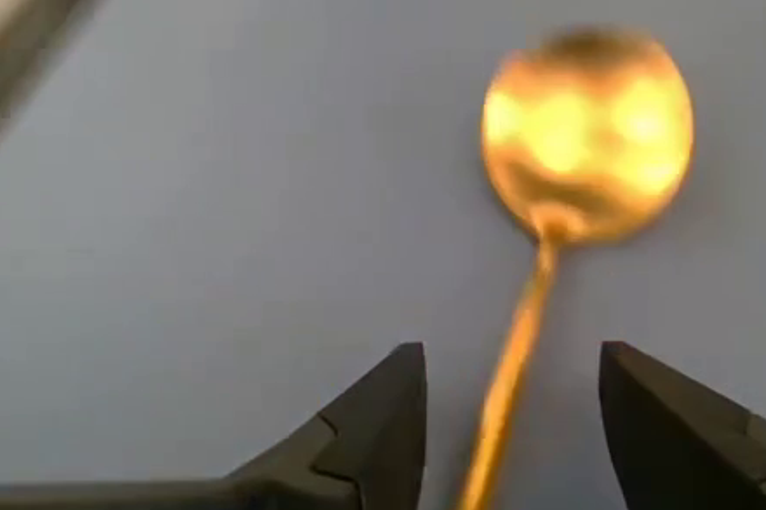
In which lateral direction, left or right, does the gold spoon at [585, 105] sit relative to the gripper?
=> right
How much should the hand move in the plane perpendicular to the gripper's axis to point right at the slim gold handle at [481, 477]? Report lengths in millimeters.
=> left by 6; down by 15
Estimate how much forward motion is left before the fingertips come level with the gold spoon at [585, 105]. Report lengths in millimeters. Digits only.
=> 36
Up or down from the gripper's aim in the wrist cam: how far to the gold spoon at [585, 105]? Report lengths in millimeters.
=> up by 47
